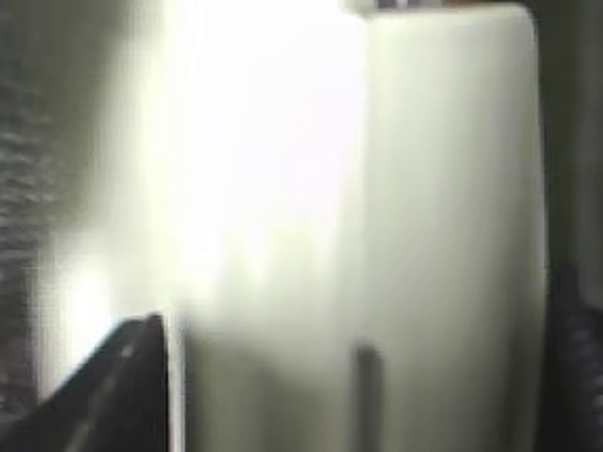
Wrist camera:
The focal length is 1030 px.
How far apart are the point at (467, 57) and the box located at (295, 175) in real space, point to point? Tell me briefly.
Approximately 21 mm.
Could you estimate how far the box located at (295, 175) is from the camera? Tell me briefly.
It's roughly 102 mm from the lens.
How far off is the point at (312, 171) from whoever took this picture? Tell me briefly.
Approximately 101 mm.
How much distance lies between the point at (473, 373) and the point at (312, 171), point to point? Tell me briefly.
My estimate is 26 mm.
